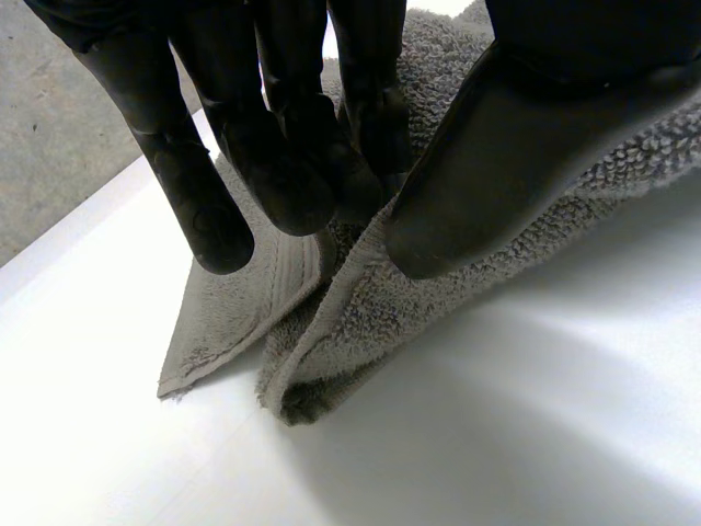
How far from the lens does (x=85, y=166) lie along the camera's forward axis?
56.7 cm

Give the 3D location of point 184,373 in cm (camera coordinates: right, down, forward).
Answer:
(-8.4, 5.3, 21.5)

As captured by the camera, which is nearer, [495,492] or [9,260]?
[495,492]

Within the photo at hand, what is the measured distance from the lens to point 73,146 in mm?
553

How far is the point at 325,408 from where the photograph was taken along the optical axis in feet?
0.553

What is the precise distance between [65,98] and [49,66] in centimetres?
3.7

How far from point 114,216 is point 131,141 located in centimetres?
17.8

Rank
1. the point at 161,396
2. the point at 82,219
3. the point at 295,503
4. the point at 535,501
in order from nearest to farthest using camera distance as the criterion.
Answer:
1. the point at 535,501
2. the point at 295,503
3. the point at 161,396
4. the point at 82,219

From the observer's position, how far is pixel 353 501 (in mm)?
145

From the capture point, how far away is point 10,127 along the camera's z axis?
1.679 ft

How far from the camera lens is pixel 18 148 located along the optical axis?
1.710ft

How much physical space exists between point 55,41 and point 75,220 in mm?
216

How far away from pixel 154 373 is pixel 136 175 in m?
0.379

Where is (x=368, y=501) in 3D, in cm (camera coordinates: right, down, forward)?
(0.6, 7.9, 14.3)

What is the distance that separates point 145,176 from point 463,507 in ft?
1.677

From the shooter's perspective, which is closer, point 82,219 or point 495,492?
point 495,492

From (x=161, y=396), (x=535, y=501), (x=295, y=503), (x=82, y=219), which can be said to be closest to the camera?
(x=535, y=501)

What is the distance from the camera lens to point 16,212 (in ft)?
1.766

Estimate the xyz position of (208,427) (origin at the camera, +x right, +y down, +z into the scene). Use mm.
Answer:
(-65, 73, 194)

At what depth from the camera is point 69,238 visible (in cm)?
48.7

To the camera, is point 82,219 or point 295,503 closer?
point 295,503

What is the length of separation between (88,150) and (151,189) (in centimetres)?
17.5

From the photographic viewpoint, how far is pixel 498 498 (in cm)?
12.9
